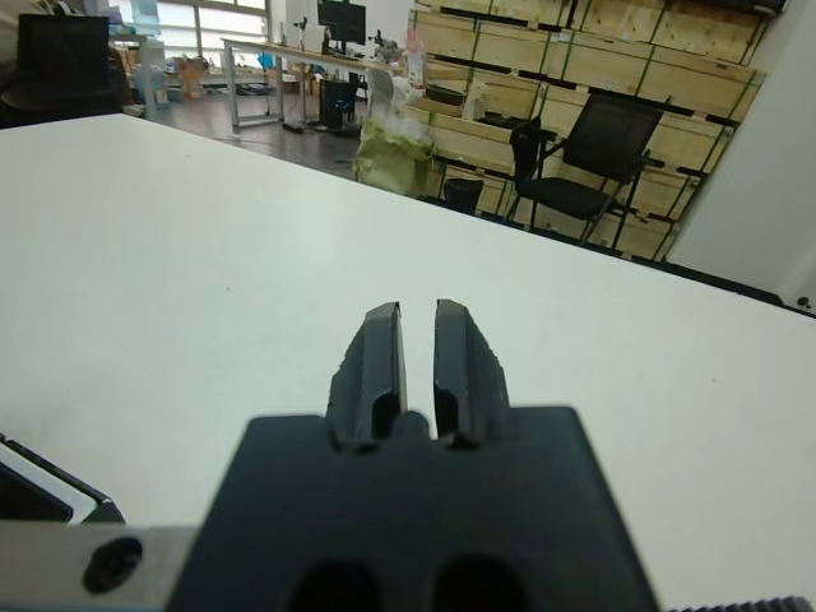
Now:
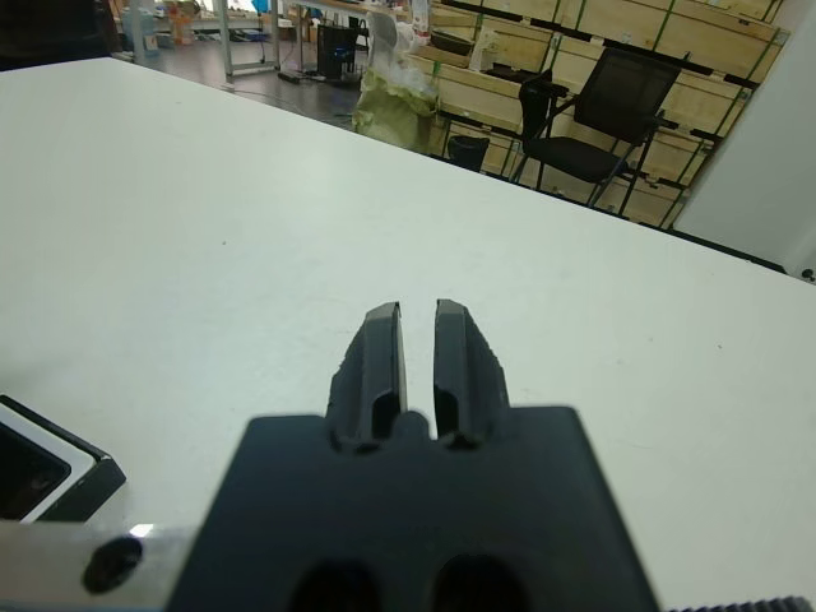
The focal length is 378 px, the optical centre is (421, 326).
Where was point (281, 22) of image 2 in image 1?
[285, 77]
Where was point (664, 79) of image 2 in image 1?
[648, 122]
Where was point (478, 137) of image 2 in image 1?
[473, 179]
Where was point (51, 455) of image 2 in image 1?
[54, 499]
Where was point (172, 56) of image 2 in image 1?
[182, 109]
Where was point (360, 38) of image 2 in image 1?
[359, 91]
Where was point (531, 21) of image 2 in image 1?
[518, 72]
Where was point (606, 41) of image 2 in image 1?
[590, 89]
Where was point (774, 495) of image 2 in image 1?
[777, 527]
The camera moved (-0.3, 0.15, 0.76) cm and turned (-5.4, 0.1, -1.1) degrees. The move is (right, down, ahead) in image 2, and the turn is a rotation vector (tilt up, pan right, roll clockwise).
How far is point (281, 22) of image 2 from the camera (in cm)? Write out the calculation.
In image 1: (285, 77)
Lens distortion: small
Corrected for the turn = (285, 77) rotated by (5.4, -0.1, 1.1) degrees = (280, 19)
Disparity in y = 19 - 22 = -3 px, too small to triangulate
Estimated depth ≈ 410.5 cm
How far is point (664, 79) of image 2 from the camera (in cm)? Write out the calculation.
In image 1: (648, 122)
Lens distortion: small
Corrected for the turn = (648, 122) rotated by (5.4, -0.1, 1.1) degrees = (665, 78)
Disparity in x = 665 - 664 = 1 px, too small to triangulate
Estimated depth ≈ 197.6 cm
